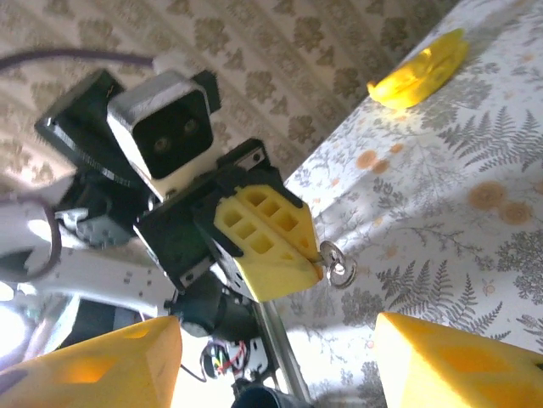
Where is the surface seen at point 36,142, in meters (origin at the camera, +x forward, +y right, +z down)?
(0.624, -0.453, -0.117)

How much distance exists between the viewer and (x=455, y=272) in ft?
1.211

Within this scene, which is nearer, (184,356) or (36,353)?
(184,356)

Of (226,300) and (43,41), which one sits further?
(43,41)

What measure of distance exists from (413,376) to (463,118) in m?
0.501

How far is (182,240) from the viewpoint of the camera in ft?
0.643

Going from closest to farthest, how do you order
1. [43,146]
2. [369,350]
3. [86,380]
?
[86,380]
[369,350]
[43,146]

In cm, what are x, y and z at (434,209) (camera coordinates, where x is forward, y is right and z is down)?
(43.0, 21.0, 0.8)

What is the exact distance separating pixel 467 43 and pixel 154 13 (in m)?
0.531

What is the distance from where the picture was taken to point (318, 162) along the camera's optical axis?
67.3 centimetres

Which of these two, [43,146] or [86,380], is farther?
[43,146]

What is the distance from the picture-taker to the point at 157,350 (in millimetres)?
76

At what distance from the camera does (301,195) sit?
0.651 m

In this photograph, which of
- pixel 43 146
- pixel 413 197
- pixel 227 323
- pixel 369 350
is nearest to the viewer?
pixel 369 350

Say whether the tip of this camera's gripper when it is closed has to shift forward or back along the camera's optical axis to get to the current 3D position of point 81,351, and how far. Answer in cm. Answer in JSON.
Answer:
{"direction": "back", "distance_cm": 2.2}

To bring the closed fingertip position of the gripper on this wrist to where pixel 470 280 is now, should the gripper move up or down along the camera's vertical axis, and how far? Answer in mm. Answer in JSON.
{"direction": "down", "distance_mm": 47}

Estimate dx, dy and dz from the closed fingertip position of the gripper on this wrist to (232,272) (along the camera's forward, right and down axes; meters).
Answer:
(0.088, -0.024, 0.002)

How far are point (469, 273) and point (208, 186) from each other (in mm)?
312

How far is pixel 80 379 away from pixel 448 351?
77 mm

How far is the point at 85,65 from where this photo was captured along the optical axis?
587 millimetres

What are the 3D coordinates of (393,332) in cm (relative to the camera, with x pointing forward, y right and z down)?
(8.0, 2.9, 3.1)

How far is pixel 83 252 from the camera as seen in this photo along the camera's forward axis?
1.471ft

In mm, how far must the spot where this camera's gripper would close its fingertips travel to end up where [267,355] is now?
434

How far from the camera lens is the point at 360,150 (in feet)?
1.974

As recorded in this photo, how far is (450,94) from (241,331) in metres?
0.497

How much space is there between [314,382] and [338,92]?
0.585 m

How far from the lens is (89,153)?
22.6 centimetres
